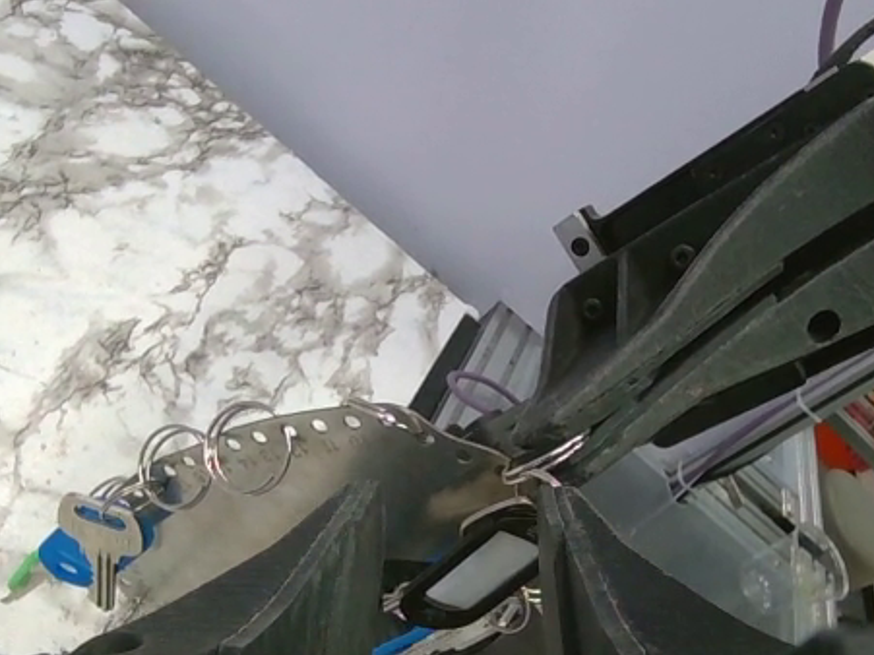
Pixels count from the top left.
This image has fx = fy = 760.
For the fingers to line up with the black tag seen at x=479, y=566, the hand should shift 0.003 m right.
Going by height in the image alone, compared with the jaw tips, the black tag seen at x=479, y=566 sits lower.
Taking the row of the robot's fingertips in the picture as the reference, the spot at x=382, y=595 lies below it.
